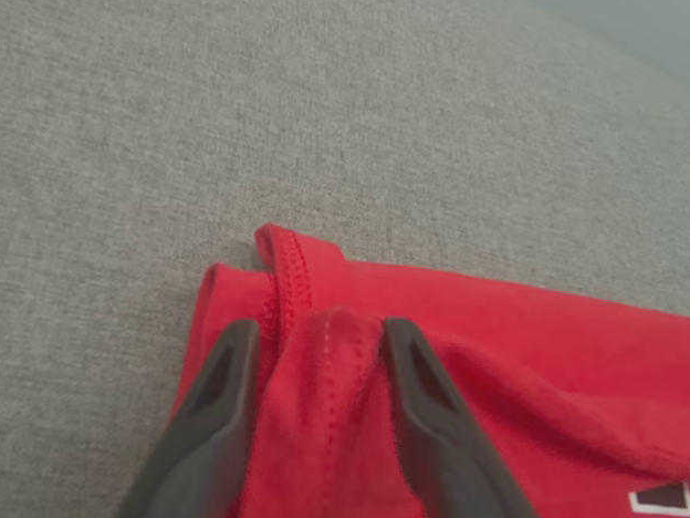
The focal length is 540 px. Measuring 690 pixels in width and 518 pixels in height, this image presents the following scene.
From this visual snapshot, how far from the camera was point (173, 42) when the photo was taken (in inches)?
6.88

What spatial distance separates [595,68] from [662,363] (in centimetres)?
20.0

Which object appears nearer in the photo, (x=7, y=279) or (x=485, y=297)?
(x=7, y=279)

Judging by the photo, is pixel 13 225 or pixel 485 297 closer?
pixel 13 225

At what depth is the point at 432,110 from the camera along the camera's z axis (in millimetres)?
215

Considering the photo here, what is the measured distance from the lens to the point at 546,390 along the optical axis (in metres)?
0.15

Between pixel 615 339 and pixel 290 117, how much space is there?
0.13 m

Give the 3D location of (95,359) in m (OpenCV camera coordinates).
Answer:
(-0.055, 0.022, 0.116)

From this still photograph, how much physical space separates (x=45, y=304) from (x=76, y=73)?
72 mm

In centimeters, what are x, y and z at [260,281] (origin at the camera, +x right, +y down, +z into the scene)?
(-2.0, 0.6, 13.0)

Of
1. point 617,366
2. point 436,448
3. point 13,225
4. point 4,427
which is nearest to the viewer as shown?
point 436,448

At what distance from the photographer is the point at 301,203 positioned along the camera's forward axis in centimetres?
16.2

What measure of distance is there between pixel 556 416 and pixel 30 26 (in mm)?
183

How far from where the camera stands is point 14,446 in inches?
4.04

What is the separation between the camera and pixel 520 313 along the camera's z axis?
0.16 metres

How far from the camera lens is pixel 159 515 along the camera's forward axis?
65 mm

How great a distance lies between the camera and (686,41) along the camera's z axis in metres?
0.67
